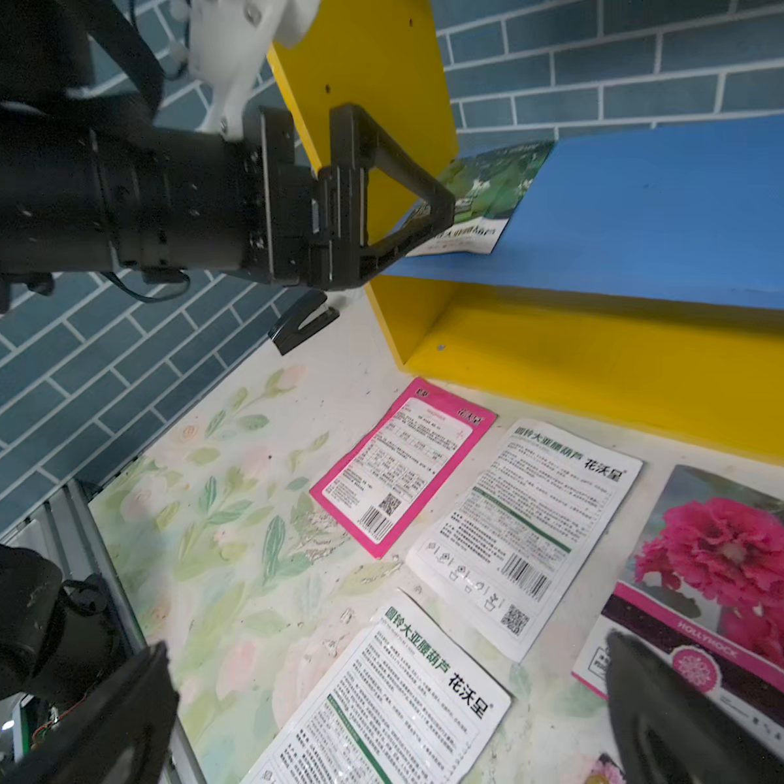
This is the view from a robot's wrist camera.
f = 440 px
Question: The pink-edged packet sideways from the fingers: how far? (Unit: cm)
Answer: 0.2 cm to the right.

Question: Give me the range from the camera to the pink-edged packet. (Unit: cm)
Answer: 43.4 cm.

